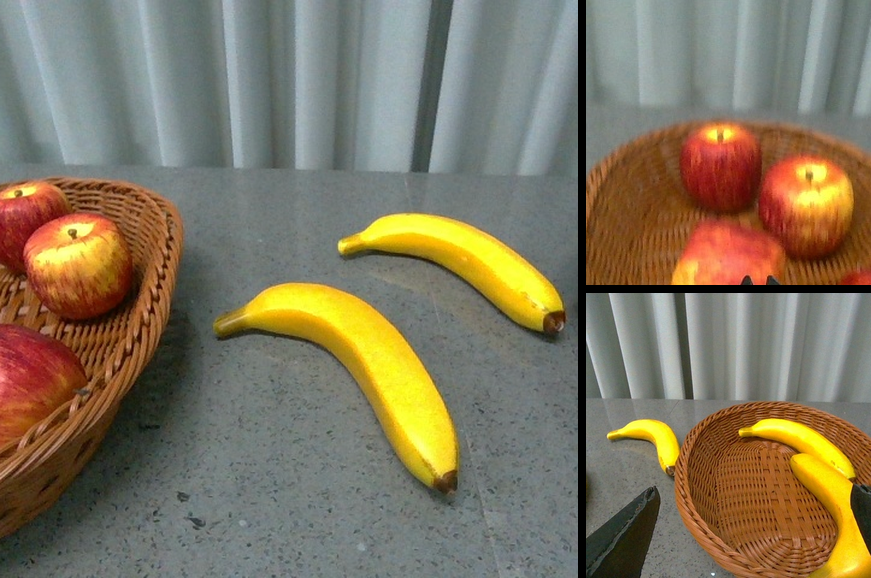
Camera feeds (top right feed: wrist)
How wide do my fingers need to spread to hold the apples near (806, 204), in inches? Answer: Roughly 2.6 inches
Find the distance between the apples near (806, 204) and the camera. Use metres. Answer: Roughly 0.290 metres
